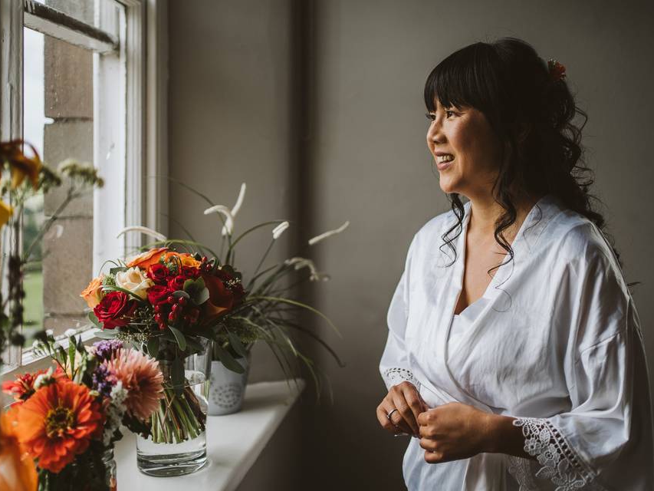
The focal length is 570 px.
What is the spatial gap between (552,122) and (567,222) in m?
0.23

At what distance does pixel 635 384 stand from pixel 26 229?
3.99 ft

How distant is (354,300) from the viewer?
1893 millimetres

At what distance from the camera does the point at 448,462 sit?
122 cm

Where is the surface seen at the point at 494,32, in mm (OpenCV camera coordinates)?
(516, -653, 1737)

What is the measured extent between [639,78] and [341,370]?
129 cm

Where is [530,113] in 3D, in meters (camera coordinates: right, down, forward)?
(0.43, -0.28, 1.18)

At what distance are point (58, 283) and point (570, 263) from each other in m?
1.17

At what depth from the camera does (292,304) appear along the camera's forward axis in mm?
1917

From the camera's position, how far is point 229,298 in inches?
42.8

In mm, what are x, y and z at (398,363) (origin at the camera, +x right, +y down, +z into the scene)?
(176, 291, 1398)

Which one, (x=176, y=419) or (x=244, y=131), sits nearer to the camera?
(x=176, y=419)

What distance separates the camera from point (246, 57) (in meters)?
1.75

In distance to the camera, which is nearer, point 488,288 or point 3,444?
point 3,444

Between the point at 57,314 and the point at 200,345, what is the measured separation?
52 cm

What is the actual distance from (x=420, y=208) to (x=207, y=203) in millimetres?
678

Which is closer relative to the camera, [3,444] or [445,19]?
[3,444]

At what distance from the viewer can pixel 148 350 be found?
1055 millimetres

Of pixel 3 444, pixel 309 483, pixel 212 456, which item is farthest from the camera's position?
pixel 309 483

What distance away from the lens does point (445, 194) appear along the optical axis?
5.98ft

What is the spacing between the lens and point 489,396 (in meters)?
1.13

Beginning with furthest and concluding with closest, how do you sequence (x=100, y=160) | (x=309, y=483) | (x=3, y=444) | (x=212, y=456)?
(x=309, y=483), (x=100, y=160), (x=212, y=456), (x=3, y=444)

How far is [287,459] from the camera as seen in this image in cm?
181
